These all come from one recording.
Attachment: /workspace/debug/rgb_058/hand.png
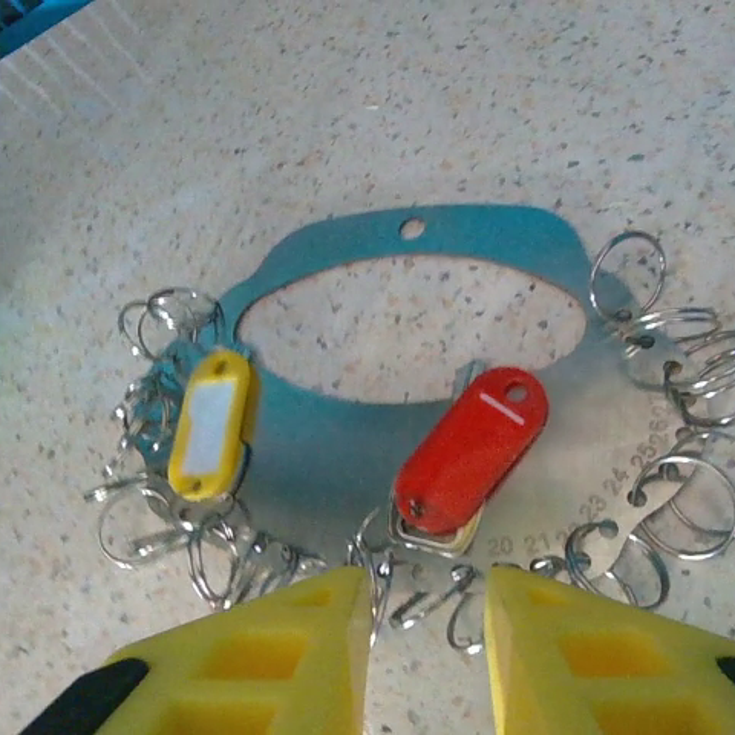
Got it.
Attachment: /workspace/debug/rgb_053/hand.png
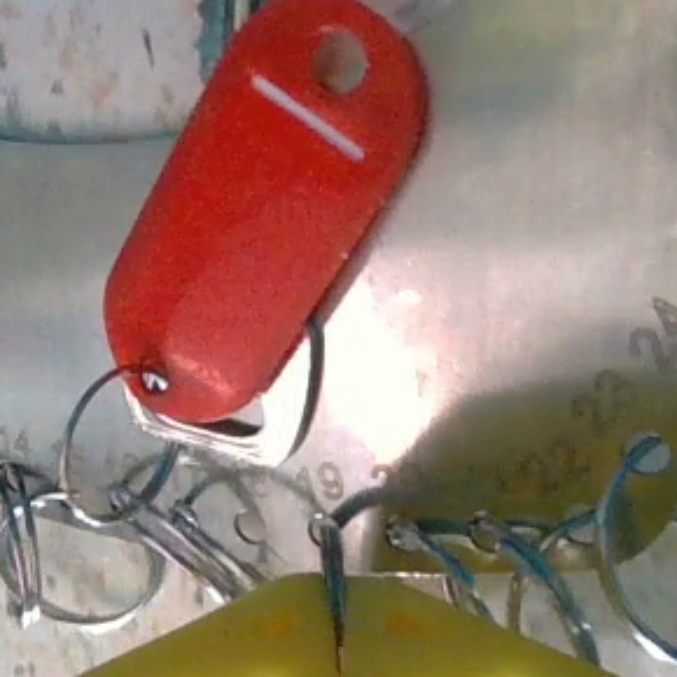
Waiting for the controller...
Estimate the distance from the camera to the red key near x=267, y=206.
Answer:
0.093 m
